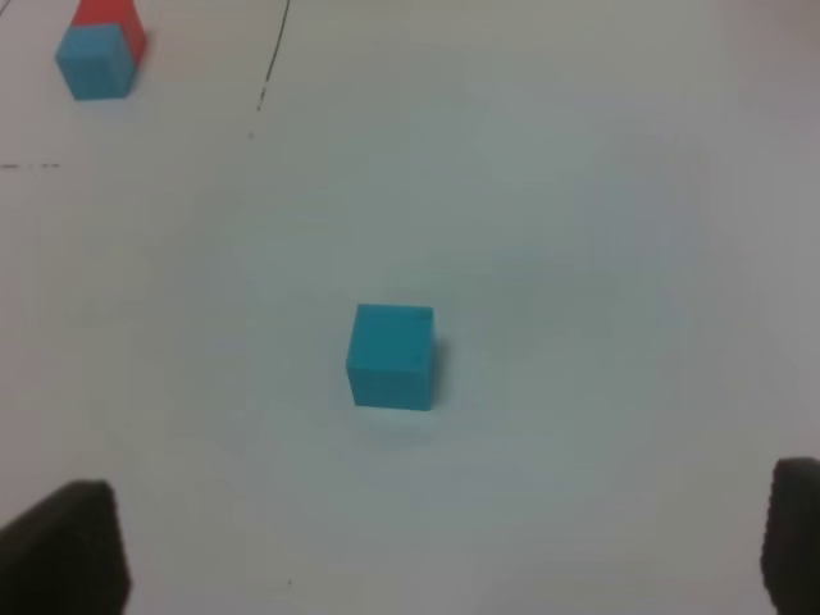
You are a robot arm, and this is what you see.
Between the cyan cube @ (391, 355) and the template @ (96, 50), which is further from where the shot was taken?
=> The template.
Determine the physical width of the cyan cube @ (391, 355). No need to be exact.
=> 0.04 meters.
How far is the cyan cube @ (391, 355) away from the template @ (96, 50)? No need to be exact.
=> 0.34 meters.
